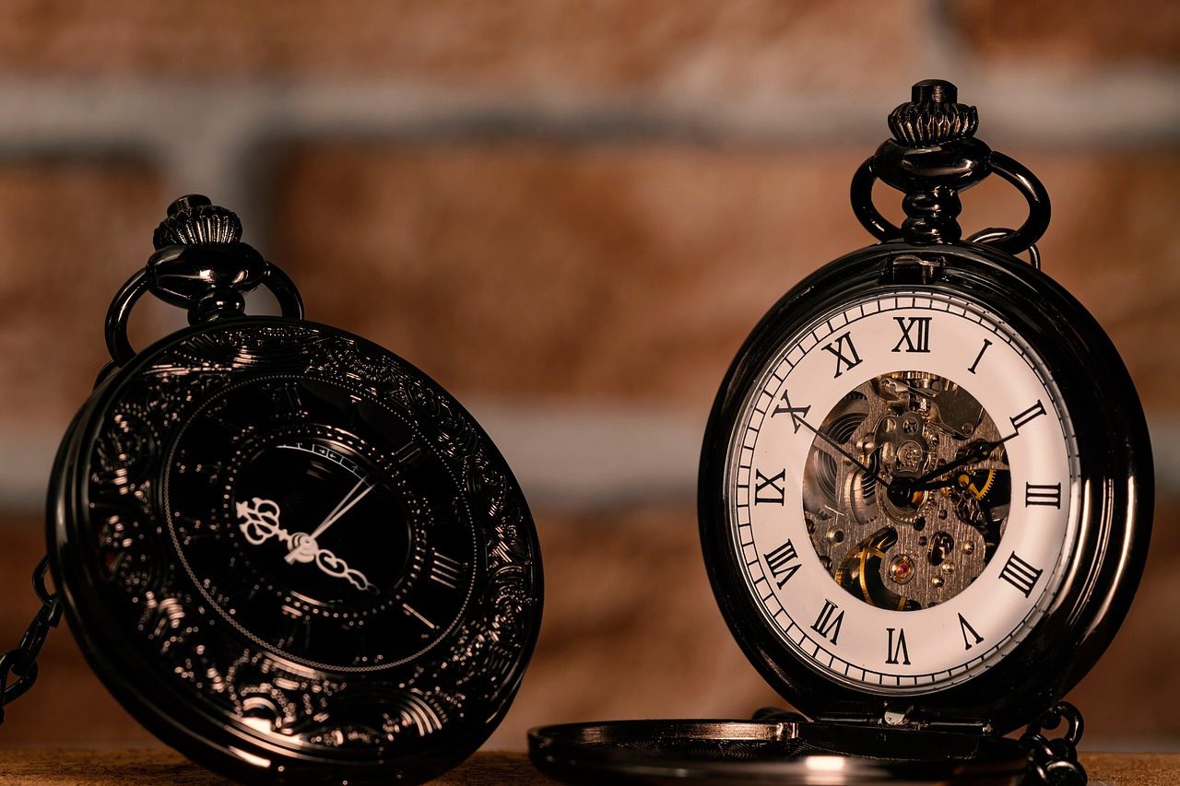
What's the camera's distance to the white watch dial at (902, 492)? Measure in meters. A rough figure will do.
0.19 meters.

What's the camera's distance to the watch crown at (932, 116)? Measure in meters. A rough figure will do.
0.20 meters.

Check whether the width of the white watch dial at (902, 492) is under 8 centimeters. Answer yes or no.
Yes.

